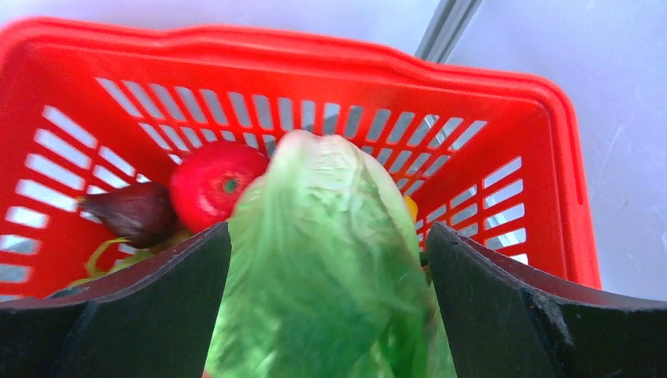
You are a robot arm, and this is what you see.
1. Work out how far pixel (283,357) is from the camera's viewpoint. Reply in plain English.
Pixel (283,357) has a depth from the camera of 15cm.
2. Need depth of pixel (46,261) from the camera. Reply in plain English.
Looking through the camera, pixel (46,261) is about 20cm away.
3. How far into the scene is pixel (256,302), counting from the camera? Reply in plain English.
Pixel (256,302) sits 16cm from the camera.
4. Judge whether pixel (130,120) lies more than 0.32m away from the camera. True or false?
false
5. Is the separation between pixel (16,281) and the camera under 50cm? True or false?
true
